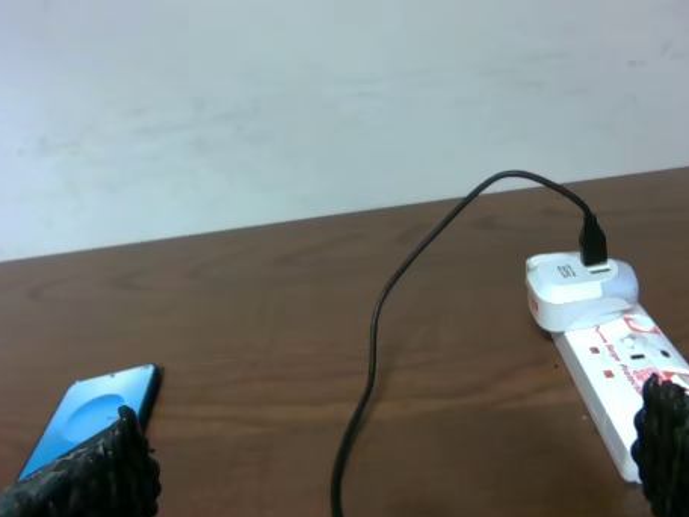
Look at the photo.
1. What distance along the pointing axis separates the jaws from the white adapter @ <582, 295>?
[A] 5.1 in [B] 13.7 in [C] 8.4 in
[C] 8.4 in
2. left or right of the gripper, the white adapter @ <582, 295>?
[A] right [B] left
[A] right
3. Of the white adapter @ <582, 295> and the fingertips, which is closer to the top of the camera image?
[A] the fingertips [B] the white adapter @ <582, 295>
[B] the white adapter @ <582, 295>
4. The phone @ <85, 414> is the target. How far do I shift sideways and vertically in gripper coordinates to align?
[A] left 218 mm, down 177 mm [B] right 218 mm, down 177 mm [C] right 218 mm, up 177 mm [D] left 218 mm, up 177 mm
[A] left 218 mm, down 177 mm
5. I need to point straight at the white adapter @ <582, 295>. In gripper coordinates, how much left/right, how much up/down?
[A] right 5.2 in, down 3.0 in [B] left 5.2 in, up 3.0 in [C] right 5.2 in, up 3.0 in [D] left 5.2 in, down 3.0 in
[A] right 5.2 in, down 3.0 in
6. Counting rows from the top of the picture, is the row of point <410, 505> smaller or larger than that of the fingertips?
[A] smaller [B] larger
[B] larger
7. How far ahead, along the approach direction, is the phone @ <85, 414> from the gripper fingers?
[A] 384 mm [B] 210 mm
[B] 210 mm
